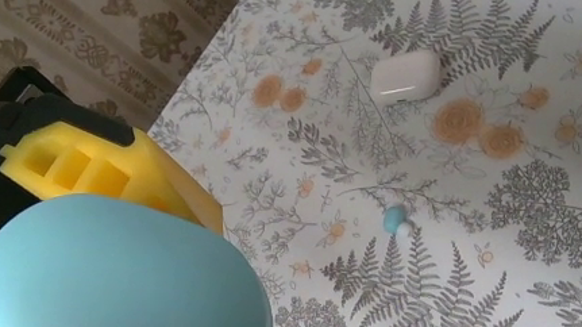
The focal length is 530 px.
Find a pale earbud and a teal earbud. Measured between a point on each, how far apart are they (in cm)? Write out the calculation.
Pale earbud: at (407, 76), depth ≈ 44.0 cm
Teal earbud: at (394, 219), depth ≈ 41.1 cm
Offset in the image plane ≈ 12.1 cm
Depth offset = 44.0 − 41.1 = 2.9 cm
Total distance = √(offset in the image plane² + depth offset²) = √(12.1² + 2.9²) = 12.4 cm
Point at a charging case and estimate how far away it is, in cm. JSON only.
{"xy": [120, 312], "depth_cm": 9.1}
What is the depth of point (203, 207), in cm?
13.3
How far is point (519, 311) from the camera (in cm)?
34.6
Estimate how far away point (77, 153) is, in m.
0.133
